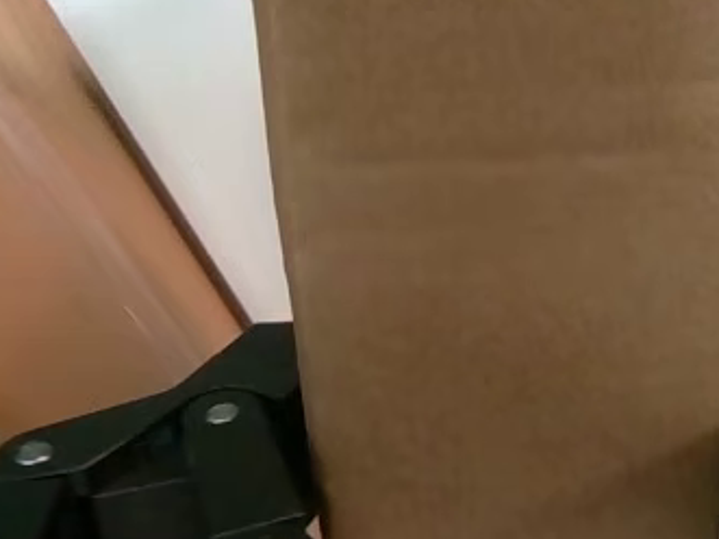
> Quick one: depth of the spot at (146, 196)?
41.7 cm
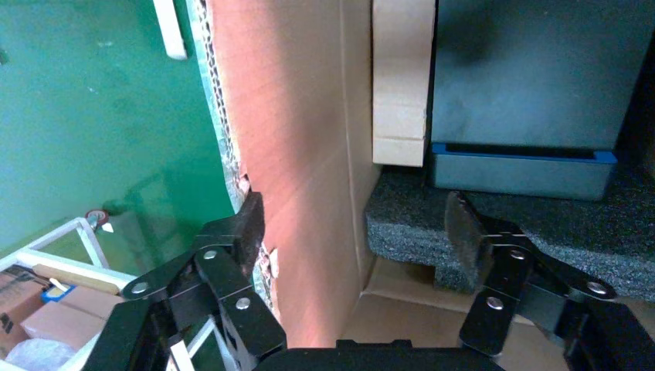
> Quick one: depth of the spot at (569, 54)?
27.6 cm
